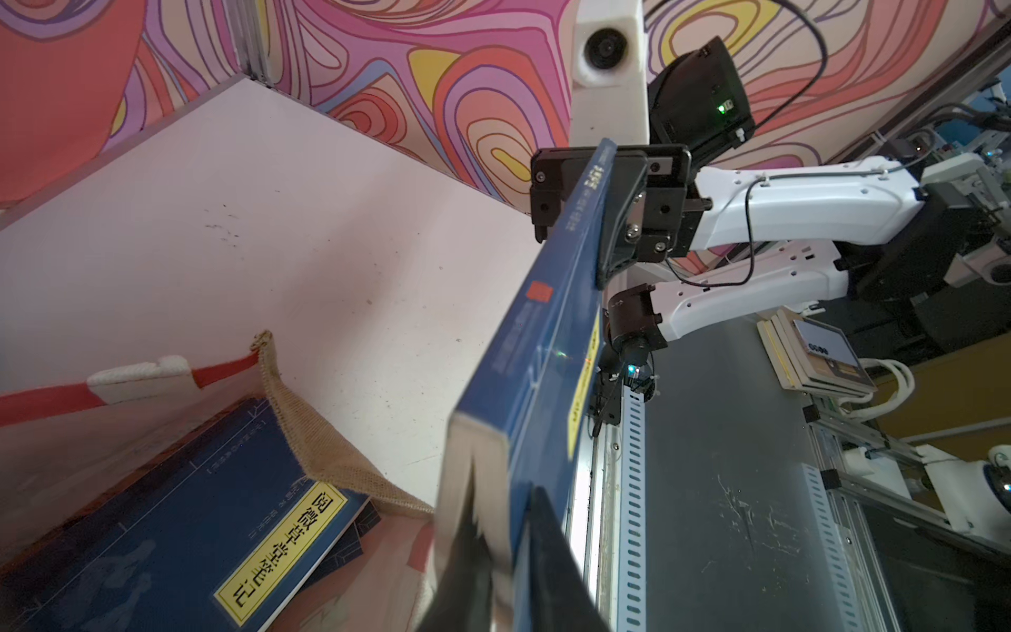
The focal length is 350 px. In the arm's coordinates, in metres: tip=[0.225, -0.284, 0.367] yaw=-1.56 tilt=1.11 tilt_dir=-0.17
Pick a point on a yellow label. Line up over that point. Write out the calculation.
Yellow label: at (296, 532)
Going straight down, the gripper lands at: (417, 549)
Gap right in the image ≈ -0.083 m
Gap up in the image ≈ 0.012 m
Image right, in the arm's axes = (cos(yaw), sin(yaw)) = (cos(-1.56), sin(-1.56)) = (0.011, -1.000)
Image up, in the arm's axes = (-sin(yaw), cos(yaw)) = (1.000, 0.011)
Move = gap right × image right + gap up × image up = -0.083 × (0.011, -1.000) + 0.012 × (1.000, 0.011) = (0.011, 0.083) m
Goal = tip + move = (0.225, -0.284) + (0.011, 0.083) = (0.236, -0.201) m
Distance to move = √(0.011² + 0.083²) = 0.084 m
Lined up before moving (within 0.02 m)? 0.084 ≥ 0.02, so no
